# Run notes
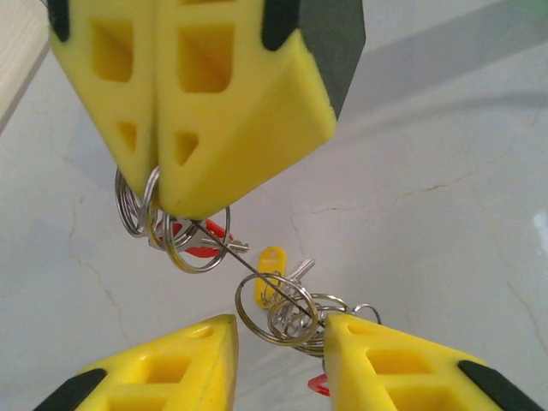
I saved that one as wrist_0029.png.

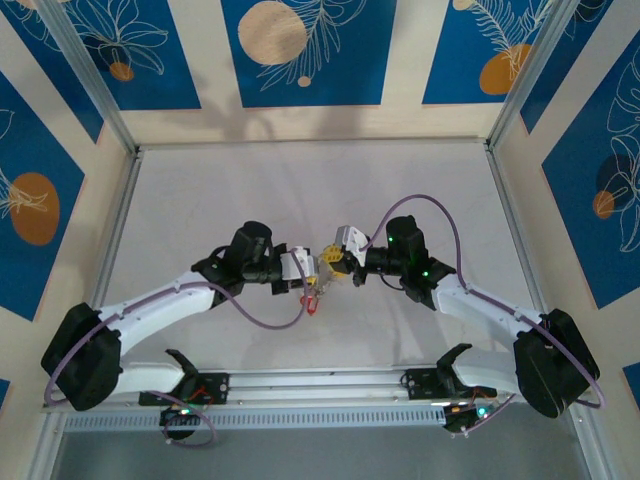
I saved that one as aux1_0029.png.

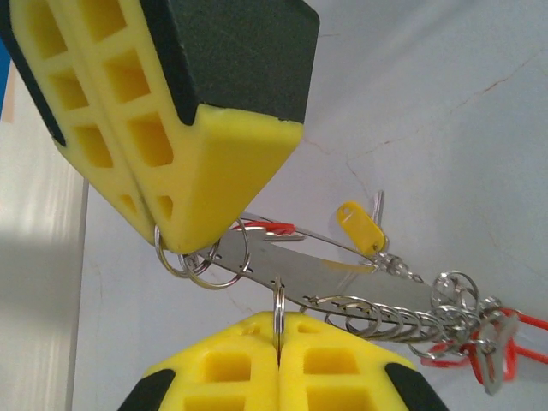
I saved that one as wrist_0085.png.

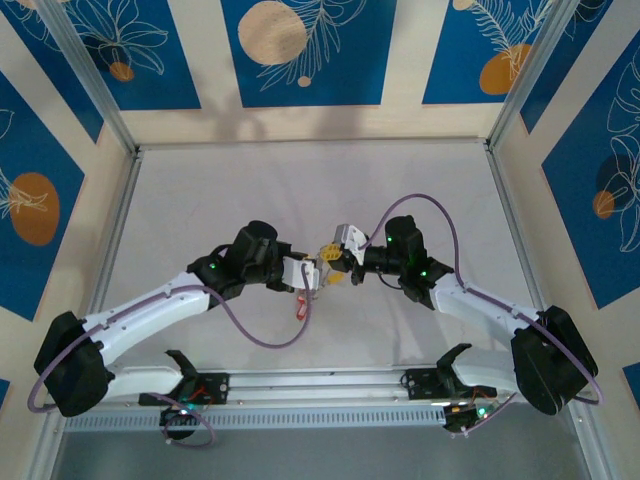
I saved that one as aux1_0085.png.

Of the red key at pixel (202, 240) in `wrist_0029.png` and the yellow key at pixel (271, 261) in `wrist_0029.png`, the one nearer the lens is the red key.
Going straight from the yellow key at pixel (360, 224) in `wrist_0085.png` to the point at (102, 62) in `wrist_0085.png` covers 22 centimetres.
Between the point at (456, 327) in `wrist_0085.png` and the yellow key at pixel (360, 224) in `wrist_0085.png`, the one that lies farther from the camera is the yellow key at pixel (360, 224) in `wrist_0085.png`.
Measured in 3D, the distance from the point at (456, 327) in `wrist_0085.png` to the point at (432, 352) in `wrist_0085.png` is 4 centimetres.
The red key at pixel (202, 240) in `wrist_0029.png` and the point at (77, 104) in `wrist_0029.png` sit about 49 centimetres from each other.
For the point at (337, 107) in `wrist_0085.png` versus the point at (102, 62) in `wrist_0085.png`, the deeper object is the point at (337, 107) in `wrist_0085.png`.
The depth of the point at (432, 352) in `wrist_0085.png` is 21 centimetres.
